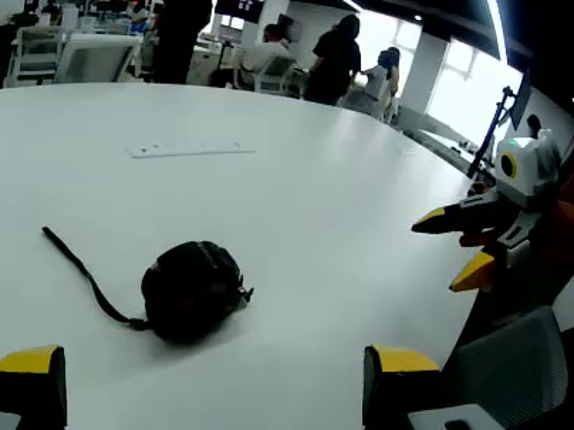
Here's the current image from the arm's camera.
Input: depth check: the point at x=16, y=73 vs the point at x=363, y=243, which is farther
A) the point at x=363, y=243
B) the point at x=16, y=73
Output: B)
Input: Say the depth of the point at x=253, y=417.
A) 0.210 m
B) 0.141 m
Output: A)
Input: Please compute the straight-line distance between the point at x=253, y=417 and the point at x=363, y=243.
A) 0.348 m
B) 0.105 m
C) 0.191 m
D) 0.057 m
Output: A)
Input: Where along the depth axis is the point at x=90, y=338, counting from the camera?
A) 0.205 m
B) 0.355 m
Output: A)
Input: In terms of depth, which comes first from the camera: the point at x=290, y=425 or the point at x=480, y=200?
A) the point at x=290, y=425
B) the point at x=480, y=200
Output: A)
Input: What distance is the point at x=363, y=345 from the camera at?
A) 1.091 m
B) 0.172 m
C) 0.589 m
D) 0.318 m
Output: D)
